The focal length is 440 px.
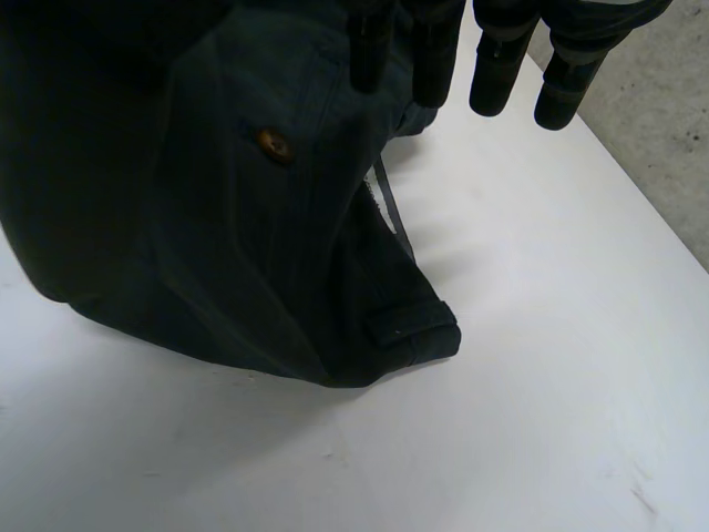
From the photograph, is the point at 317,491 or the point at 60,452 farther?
the point at 317,491

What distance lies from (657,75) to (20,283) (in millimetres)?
645

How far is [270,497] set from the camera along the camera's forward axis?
153 mm

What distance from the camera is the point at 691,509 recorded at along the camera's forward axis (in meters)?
0.262

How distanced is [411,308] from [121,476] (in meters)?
0.130

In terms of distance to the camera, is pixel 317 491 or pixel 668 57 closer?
pixel 317 491

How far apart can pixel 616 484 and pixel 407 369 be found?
0.144 m

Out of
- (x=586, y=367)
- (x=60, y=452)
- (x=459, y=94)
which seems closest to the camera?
(x=60, y=452)

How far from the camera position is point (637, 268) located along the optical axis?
411 mm

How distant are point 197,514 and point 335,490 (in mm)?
51

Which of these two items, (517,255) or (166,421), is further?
(517,255)

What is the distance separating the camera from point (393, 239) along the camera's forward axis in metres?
0.233

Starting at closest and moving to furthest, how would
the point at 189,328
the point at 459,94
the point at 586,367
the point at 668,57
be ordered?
the point at 189,328 < the point at 586,367 < the point at 459,94 < the point at 668,57

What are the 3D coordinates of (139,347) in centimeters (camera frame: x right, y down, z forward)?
(-7.7, 3.1, 15.8)

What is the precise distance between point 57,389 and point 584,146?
1.865 feet

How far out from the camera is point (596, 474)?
0.779ft

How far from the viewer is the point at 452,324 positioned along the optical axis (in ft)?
0.701

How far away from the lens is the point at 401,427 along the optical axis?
194 mm

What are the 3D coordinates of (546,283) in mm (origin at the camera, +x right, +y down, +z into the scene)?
(141, 15, 313)

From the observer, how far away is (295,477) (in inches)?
6.31

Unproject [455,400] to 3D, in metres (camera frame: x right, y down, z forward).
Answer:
(0.052, 0.069, 0.216)

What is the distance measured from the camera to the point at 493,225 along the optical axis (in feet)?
1.039

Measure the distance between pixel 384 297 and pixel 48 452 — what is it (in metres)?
0.137
